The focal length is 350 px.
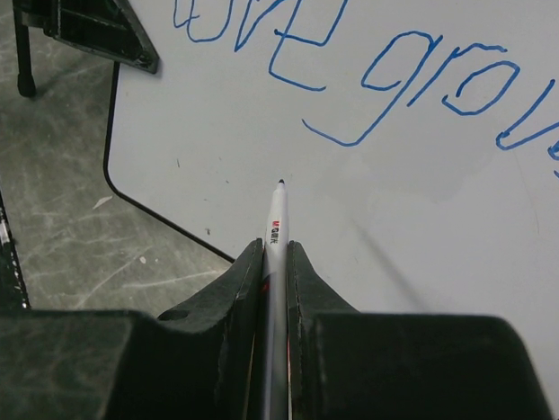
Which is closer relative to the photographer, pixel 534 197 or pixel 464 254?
pixel 534 197

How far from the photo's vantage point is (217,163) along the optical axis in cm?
27.9

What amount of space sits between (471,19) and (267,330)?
8.04 inches

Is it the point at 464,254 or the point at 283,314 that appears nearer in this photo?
the point at 283,314

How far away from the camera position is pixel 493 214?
0.707ft

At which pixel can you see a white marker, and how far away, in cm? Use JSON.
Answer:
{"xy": [276, 226], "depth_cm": 15.4}

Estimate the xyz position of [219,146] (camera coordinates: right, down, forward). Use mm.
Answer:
(-46, -49, 275)

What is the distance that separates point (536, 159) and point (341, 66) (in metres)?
0.131

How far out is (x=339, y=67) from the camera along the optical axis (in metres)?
0.230

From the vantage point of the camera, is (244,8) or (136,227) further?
(136,227)

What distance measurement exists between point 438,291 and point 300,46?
190mm

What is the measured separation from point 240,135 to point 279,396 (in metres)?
0.205

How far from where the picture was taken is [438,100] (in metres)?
0.213

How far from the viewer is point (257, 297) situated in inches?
4.58

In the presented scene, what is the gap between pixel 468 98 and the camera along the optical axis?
207 millimetres

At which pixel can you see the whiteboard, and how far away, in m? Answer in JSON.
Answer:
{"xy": [461, 263], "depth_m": 0.228}

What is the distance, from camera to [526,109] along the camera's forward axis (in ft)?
0.649

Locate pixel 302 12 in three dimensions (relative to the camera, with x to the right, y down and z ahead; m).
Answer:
(0.015, -0.129, 0.229)

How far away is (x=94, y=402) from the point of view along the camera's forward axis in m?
0.031
